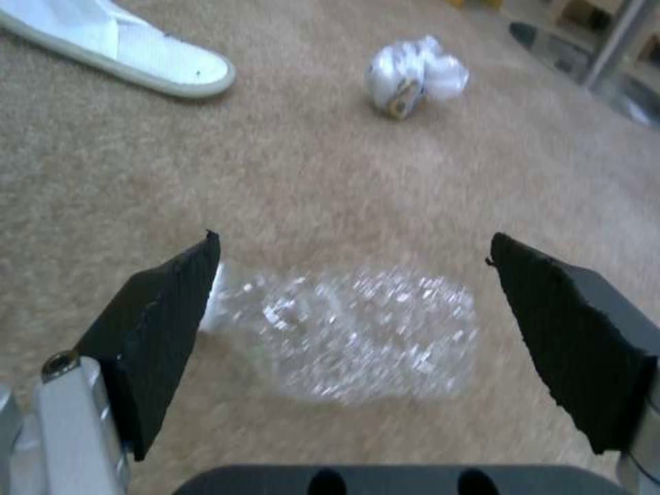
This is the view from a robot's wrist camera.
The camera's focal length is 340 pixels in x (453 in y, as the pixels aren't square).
Depth-wise, pixel x=211, y=102 exceeds the bottle at x=350, y=336 by 160 mm.
Depth-wise, pixel x=524, y=40 exceeds pixel x=563, y=78 by 140 mm.
Depth-wise, pixel x=243, y=330 exceeds pixel x=630, y=443 by 153 mm.
Depth-wise, pixel x=584, y=133 exceeds pixel x=34, y=31 by 329 mm.
Straight-line distance, pixel x=563, y=78 to the bottle at x=350, y=336: 975 mm.
